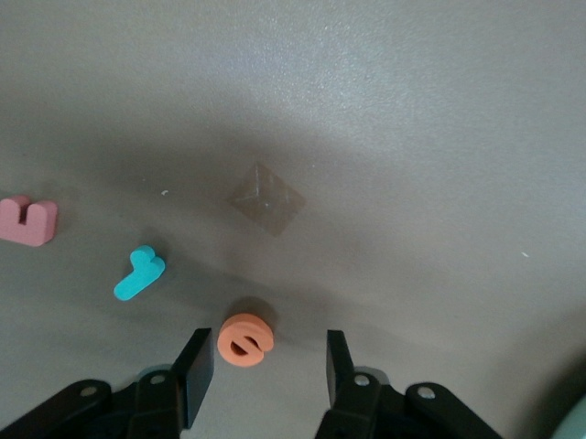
Is the camera more than 20 centimetres away from the pink letter @ [27, 219]? Answer in JSON.
Answer:
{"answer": false}
What's the depth to the point at [461, 239]? I need it in cm. Answer in JSON.
Answer:
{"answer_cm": 17.0}
What is the distance between the camera and the point at [369, 389]? I need it in cm. Answer in JSON.
Answer:
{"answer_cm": 10.9}
I'd like the distance from the camera to the point at [518, 113]. I need it in cm. Answer in JSON.
Answer:
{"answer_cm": 15.5}
